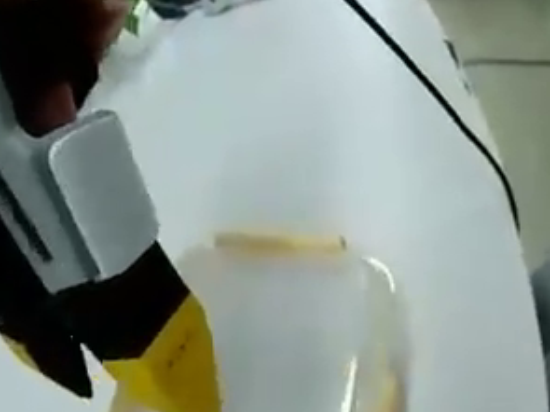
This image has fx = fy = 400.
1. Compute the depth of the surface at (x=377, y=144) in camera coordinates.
roughly 306 mm
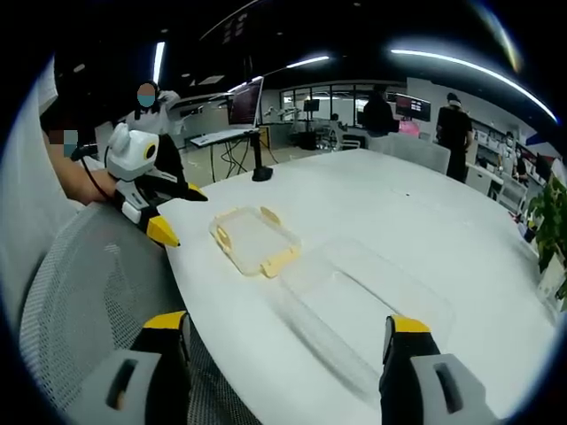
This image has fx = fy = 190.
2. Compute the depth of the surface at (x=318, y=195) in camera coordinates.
roughly 457 mm
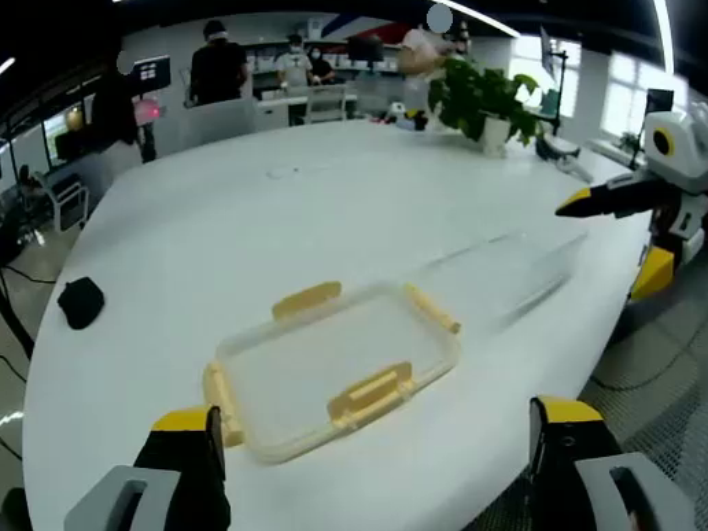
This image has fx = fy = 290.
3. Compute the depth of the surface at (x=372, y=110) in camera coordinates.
roughly 2280 mm
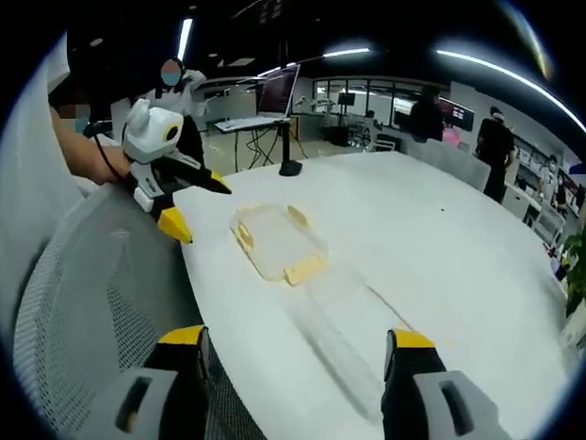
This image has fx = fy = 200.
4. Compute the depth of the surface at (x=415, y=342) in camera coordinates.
roughly 76 mm
